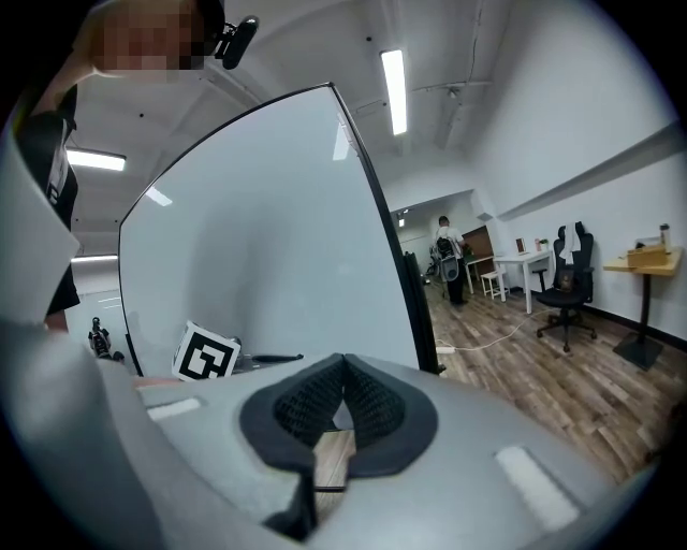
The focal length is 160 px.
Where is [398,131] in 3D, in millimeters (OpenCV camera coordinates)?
(759, -1981, 1768)

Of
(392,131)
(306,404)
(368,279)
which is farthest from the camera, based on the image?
(392,131)

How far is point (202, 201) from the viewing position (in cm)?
34.5

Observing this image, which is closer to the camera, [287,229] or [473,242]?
[287,229]

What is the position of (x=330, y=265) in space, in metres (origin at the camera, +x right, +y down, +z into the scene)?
(-0.029, -0.016, 0.324)

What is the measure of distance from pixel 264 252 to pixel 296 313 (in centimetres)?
14.9

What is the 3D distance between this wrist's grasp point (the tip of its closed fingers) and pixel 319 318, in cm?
22.9

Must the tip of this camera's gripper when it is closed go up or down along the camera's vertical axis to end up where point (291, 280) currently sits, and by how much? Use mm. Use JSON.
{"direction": "up", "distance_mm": 38}

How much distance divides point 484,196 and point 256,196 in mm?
3906

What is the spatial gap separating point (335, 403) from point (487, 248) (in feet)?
14.655

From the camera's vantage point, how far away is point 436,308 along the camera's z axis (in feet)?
10.236

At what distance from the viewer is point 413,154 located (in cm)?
268.8

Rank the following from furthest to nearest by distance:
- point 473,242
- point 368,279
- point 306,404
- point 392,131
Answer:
1. point 473,242
2. point 392,131
3. point 368,279
4. point 306,404

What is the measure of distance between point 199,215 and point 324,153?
0.377 meters

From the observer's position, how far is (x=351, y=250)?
12.63 inches

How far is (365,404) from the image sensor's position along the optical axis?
0.079 meters

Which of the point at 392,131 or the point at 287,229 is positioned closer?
the point at 287,229

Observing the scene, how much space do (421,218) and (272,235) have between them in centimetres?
380.5

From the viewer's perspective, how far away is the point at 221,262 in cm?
34.2

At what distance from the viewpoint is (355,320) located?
32.1 cm

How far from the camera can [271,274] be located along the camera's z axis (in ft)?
1.093

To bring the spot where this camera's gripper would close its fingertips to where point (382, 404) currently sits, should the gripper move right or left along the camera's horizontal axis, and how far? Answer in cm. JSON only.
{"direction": "right", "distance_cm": 2.6}

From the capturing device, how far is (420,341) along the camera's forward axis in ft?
0.996

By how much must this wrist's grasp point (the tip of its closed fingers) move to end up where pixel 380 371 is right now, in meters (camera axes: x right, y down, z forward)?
(0.027, 0.002, -0.025)

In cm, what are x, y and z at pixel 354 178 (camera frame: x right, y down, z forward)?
(2.3, -20.4, 32.0)

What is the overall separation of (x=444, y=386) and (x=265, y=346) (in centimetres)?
37.7
